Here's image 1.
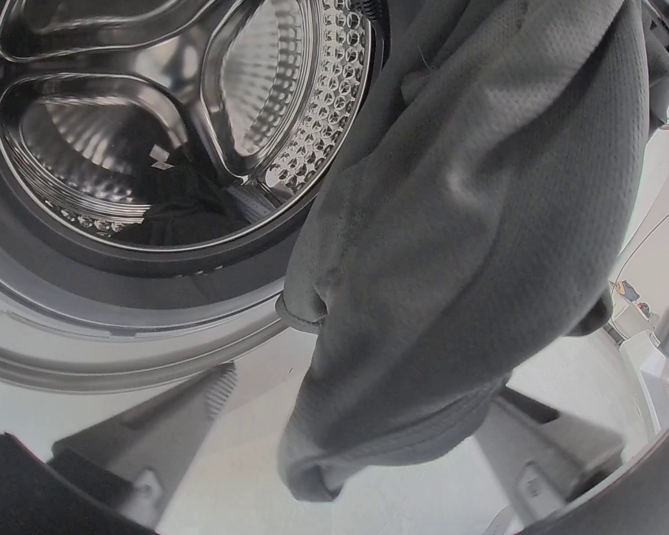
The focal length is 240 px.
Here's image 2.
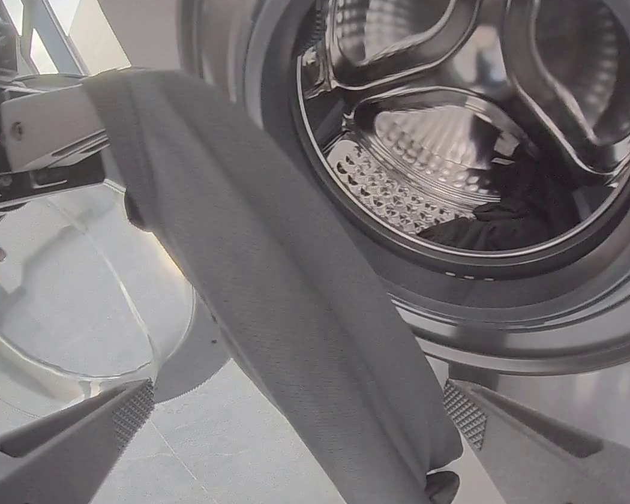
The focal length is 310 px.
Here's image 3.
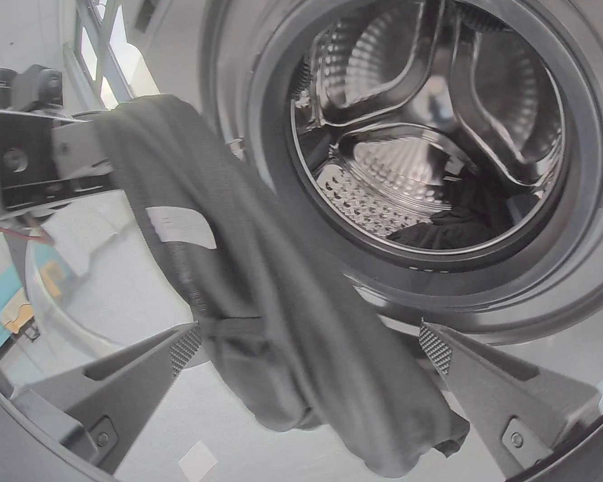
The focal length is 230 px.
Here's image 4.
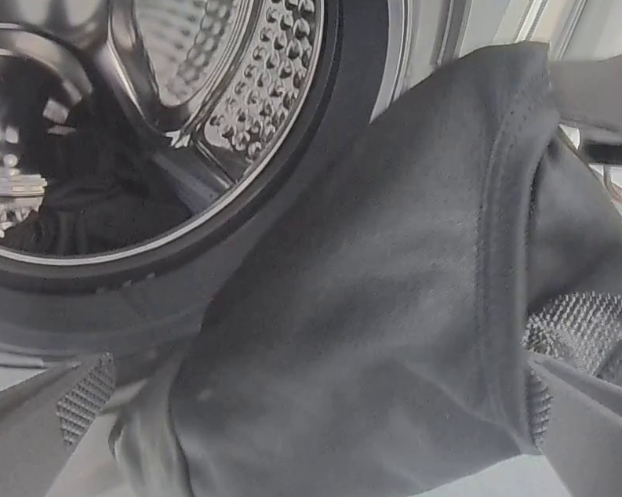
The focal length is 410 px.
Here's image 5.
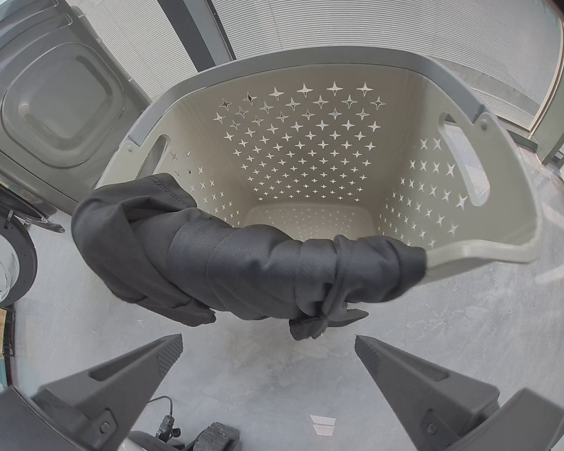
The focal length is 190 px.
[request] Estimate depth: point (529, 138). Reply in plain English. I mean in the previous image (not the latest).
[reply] 99 mm or so.
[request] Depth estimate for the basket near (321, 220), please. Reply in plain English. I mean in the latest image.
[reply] The depth is 463 mm.
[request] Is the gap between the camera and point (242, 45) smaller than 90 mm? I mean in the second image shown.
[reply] No.
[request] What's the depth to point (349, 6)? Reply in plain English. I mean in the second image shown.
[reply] Roughly 389 mm from the viewpoint.
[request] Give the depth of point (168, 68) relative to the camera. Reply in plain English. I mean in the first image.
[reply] That's 211 mm.
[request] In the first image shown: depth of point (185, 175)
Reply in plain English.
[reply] Close to 320 mm.
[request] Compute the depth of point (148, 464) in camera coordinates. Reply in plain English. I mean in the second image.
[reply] About 588 mm from the camera.
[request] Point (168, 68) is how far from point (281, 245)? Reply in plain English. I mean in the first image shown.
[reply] ~284 mm
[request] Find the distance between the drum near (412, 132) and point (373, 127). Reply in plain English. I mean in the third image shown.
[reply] My estimate is 87 mm.
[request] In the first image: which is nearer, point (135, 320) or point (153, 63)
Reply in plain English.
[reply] Point (135, 320), I think.
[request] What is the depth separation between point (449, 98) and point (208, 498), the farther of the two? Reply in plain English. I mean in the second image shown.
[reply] Approximately 88 mm.
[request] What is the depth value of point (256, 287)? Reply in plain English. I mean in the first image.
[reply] Somewhere near 206 mm.
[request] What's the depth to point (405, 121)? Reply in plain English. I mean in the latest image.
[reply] Depth: 221 mm.
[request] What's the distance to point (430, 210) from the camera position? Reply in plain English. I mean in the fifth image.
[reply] 203 mm or so.
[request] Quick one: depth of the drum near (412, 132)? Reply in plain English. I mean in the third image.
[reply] Roughly 389 mm.
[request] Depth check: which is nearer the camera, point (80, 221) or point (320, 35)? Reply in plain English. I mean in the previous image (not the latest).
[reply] Point (320, 35) is the nearer one.
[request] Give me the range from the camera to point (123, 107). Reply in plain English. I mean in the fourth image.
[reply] Depth: 451 mm.
